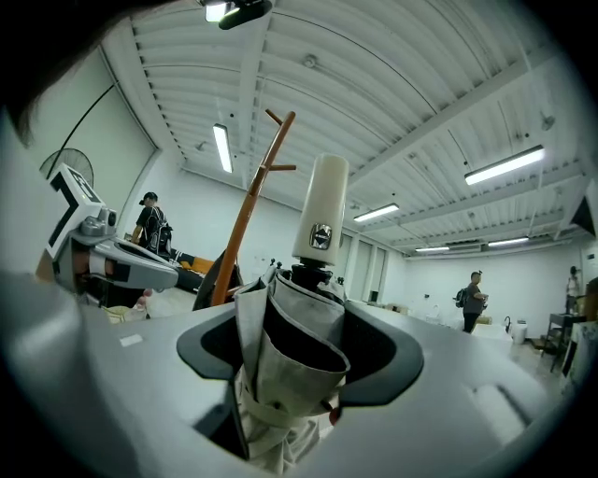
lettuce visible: 0
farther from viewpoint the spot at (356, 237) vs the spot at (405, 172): the spot at (356, 237)
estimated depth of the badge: 0.11 m
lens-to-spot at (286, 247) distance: 3.61 m
